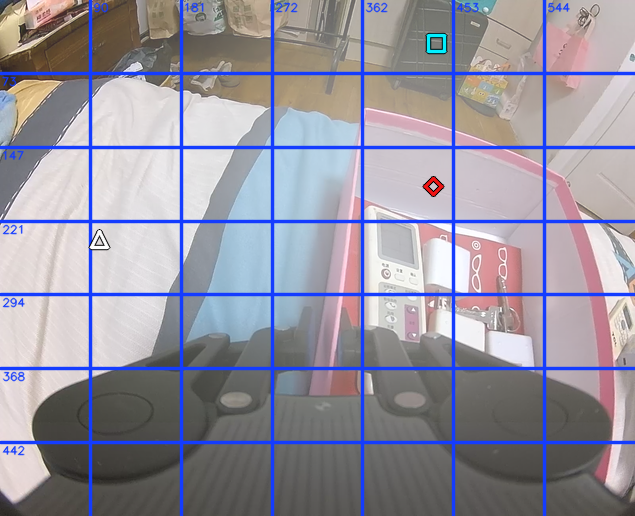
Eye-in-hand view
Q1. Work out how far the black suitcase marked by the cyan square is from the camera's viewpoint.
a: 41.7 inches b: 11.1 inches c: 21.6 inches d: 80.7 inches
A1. a: 41.7 inches

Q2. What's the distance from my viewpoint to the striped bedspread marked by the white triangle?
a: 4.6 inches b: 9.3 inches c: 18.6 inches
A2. b: 9.3 inches

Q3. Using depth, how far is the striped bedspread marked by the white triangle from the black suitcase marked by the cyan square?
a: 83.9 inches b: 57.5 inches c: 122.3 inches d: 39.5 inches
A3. b: 57.5 inches

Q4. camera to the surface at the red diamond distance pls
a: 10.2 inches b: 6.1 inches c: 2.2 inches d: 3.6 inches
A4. a: 10.2 inches

